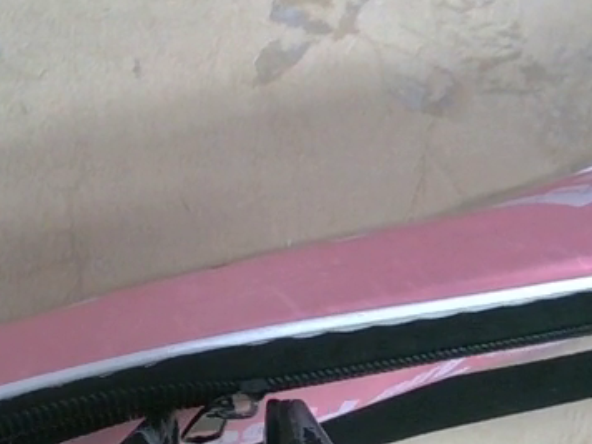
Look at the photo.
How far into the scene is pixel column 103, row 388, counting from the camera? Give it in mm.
121 millimeters
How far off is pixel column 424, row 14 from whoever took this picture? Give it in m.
0.36 meters
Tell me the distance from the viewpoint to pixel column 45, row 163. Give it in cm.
24 centimeters
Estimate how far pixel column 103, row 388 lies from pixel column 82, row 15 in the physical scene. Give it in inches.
7 inches
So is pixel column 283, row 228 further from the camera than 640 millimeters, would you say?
No
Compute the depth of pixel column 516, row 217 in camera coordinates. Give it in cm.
17 centimeters
